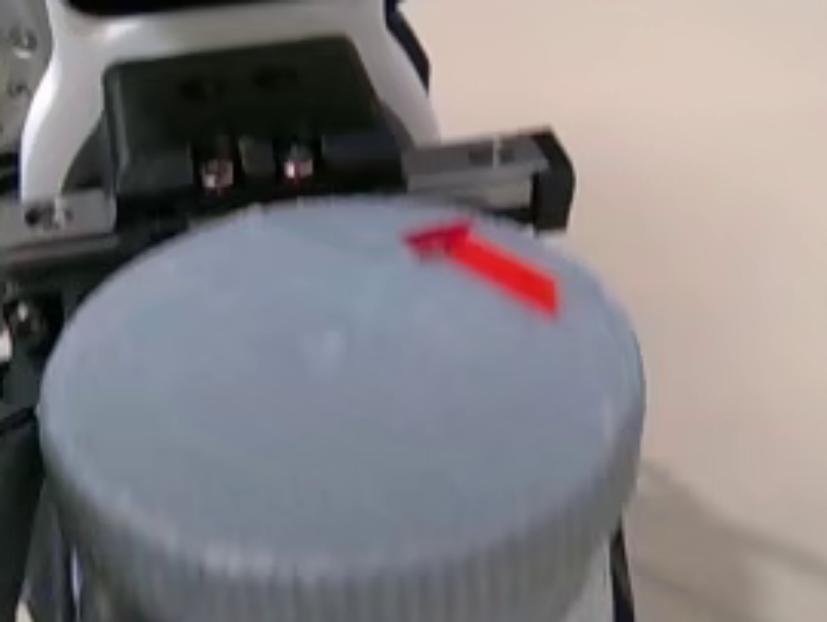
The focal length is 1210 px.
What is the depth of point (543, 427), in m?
0.09
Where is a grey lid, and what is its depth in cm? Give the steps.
Pixel: (323, 445)
Edges: (41, 425), (641, 425)
Apparent size = 641 - 41 = 600 px
True size ~ 4.5 cm
Distance = focal length * true size / apparent size = 1210 * 4.5 / 600 = 9.1 cm
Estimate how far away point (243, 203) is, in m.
0.14
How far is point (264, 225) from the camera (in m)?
0.11
